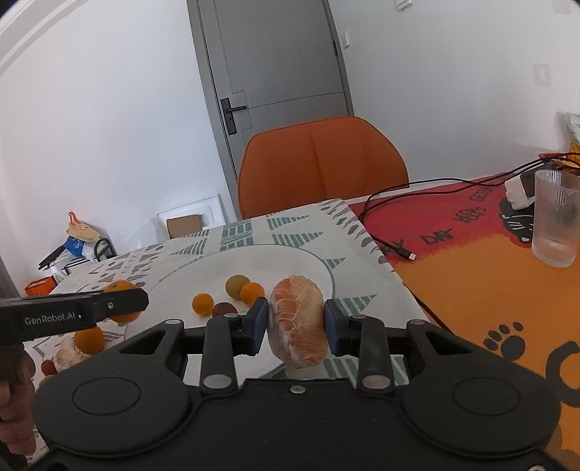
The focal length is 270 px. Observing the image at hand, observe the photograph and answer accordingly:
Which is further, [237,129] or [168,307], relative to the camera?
[237,129]

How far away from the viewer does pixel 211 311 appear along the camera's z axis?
26.6cm

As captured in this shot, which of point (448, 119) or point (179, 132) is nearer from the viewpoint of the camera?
point (448, 119)

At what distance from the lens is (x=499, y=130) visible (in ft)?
1.75

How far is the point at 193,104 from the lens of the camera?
1405 millimetres

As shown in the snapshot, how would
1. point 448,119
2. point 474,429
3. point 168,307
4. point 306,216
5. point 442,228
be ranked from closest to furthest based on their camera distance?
1. point 474,429
2. point 168,307
3. point 442,228
4. point 306,216
5. point 448,119

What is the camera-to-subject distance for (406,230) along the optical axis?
1.203 ft

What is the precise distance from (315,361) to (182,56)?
1789 millimetres

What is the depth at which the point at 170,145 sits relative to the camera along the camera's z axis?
4.845 feet

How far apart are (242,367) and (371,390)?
0.15 m

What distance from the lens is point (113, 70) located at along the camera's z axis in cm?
119.0

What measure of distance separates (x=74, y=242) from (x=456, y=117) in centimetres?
222.1

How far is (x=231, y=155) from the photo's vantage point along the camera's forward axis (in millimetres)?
1562

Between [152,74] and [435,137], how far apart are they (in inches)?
63.27

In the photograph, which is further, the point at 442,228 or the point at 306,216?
the point at 306,216

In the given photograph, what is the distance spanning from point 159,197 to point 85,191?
0.61 metres

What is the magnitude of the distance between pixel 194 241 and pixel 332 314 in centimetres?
42.2

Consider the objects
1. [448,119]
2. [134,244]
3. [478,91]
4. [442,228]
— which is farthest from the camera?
[134,244]

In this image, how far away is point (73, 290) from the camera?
0.40 metres

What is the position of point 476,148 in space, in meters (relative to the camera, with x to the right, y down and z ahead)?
(0.540, -0.275, 0.656)

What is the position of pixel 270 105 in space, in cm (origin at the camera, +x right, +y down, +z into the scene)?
(-16.3, -80.3, 148.0)

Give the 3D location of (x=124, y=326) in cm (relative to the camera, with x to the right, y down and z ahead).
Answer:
(-21.4, 10.8, 27.3)

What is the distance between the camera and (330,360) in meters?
0.19
